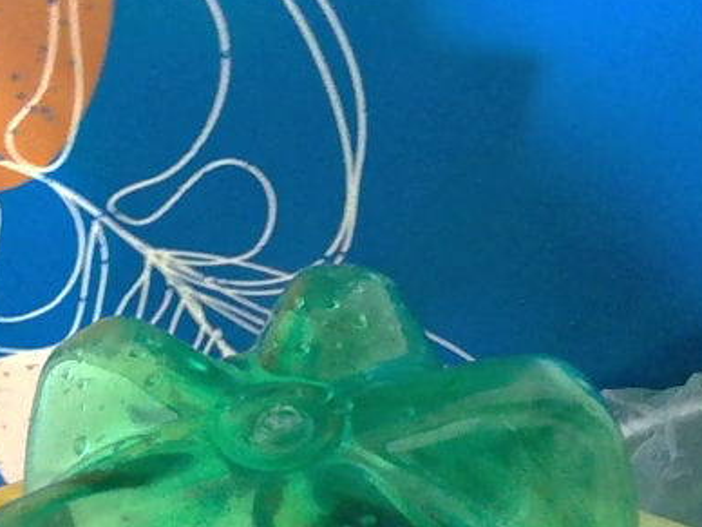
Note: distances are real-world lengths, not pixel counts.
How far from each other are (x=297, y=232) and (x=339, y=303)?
0.444ft

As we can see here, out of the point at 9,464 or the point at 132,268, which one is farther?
the point at 9,464

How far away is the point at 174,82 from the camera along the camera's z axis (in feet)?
0.60

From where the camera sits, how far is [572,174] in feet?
0.59

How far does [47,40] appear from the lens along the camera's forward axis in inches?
7.20

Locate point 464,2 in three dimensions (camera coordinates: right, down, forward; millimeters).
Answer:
(25, -57, 159)

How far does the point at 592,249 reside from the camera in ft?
0.64

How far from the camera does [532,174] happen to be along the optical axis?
0.18m

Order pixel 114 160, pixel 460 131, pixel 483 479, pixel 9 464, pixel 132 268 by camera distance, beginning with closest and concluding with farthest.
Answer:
pixel 483 479
pixel 460 131
pixel 114 160
pixel 132 268
pixel 9 464

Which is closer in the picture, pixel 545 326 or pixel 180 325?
pixel 545 326

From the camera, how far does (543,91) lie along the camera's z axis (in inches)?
6.65

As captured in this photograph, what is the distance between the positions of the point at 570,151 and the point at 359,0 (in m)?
0.06

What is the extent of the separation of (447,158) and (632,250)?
0.06 m

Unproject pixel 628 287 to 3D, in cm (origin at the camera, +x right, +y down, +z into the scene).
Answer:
(7.5, 0.6, 20.0)

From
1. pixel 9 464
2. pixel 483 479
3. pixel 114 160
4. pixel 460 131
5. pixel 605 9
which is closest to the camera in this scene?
pixel 483 479

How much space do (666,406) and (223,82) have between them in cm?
14.9

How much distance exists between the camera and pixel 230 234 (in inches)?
8.40

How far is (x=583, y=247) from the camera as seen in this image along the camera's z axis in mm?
194

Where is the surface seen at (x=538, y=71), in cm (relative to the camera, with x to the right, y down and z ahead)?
(4.2, -4.4, 16.6)

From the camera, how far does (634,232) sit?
0.619ft

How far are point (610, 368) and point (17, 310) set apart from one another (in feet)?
0.68

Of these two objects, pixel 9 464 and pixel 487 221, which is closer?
pixel 487 221

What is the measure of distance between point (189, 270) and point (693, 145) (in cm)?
14.6
